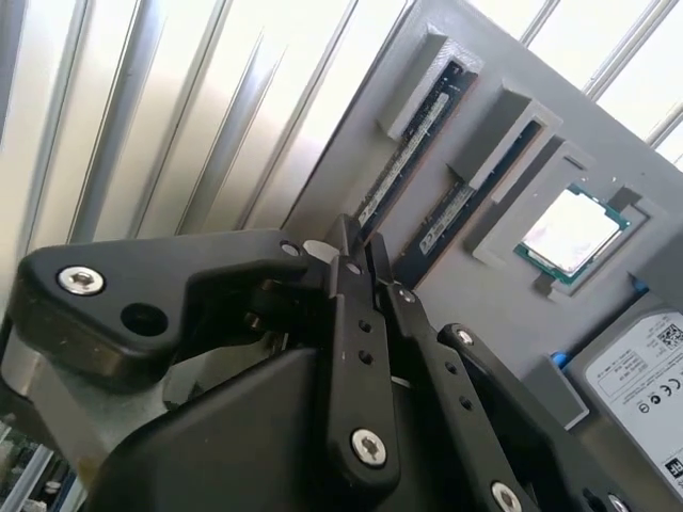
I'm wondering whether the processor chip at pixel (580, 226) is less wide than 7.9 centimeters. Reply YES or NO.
YES
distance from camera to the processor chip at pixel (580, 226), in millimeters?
~180 millimeters
